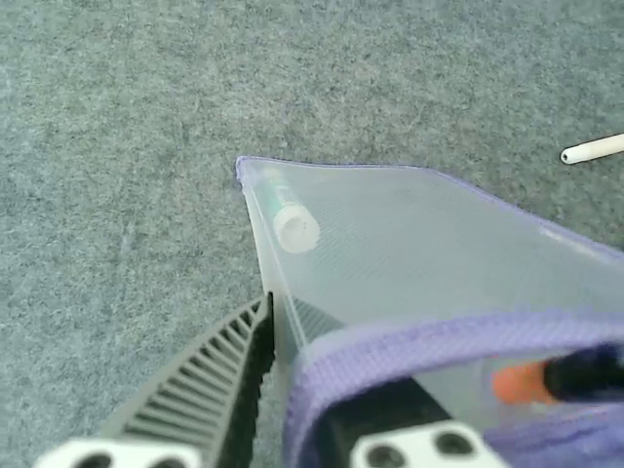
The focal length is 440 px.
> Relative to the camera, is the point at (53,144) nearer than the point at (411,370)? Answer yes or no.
no
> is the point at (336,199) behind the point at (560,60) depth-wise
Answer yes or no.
no
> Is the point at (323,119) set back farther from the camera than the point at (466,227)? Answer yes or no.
yes
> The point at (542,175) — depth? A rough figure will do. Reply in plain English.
31 cm, roughly.
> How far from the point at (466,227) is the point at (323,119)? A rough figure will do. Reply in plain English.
Roughly 12 cm.
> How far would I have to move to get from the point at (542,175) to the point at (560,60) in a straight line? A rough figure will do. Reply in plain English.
I'd say 10 cm.
